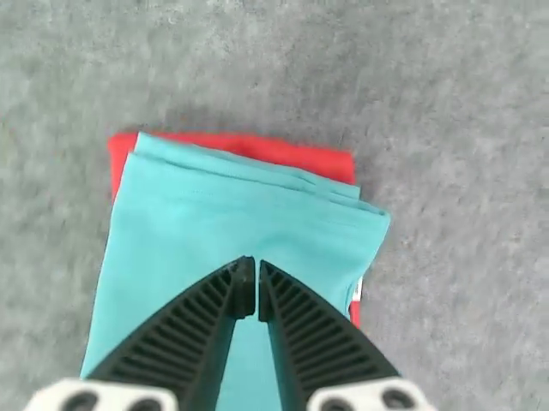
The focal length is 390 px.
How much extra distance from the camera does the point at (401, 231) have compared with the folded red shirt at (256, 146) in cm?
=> 3.7
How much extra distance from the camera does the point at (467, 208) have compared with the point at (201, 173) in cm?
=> 7.0
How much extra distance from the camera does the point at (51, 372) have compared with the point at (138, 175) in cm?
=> 3.4
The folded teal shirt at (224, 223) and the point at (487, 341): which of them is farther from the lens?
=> point at (487, 341)
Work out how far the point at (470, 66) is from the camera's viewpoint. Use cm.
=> 26.6
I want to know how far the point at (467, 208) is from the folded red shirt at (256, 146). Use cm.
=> 15.5
